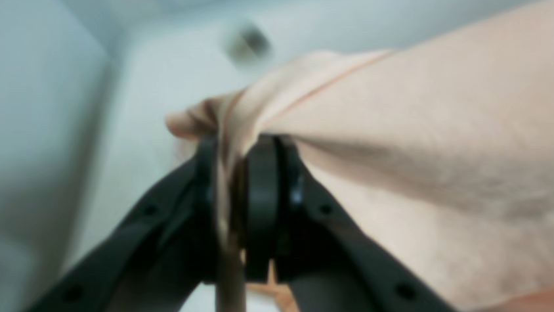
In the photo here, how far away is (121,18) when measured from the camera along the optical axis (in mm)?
577

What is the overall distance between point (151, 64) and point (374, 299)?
2.011 ft

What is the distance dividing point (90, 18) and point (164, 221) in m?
0.621

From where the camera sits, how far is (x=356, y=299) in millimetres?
66

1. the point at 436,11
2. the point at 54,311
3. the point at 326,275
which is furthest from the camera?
the point at 436,11

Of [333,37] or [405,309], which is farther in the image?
[333,37]

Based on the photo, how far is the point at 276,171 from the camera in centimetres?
9.9

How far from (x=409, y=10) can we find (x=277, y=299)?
1.298 feet

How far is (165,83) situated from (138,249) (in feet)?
1.767

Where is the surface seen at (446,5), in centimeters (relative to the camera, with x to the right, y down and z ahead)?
(20.9, -18.7, 47.6)

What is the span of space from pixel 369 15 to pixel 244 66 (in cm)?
18.3

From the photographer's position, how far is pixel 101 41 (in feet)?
2.025

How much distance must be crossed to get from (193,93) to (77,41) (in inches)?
9.45

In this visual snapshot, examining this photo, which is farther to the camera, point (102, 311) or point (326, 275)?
point (326, 275)

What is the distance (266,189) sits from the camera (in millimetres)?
95

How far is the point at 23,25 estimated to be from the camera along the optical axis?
493 millimetres

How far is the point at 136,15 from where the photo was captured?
1.876ft

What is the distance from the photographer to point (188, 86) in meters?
0.549

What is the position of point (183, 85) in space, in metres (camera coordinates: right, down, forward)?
(-0.147, -0.110, 0.553)

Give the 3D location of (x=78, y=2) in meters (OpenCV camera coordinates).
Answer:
(-0.315, -0.244, 0.549)

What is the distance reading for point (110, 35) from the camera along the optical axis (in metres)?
0.606

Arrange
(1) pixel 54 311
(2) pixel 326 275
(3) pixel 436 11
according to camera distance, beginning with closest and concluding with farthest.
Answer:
1. (1) pixel 54 311
2. (2) pixel 326 275
3. (3) pixel 436 11

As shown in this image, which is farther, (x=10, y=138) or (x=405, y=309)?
(x=10, y=138)
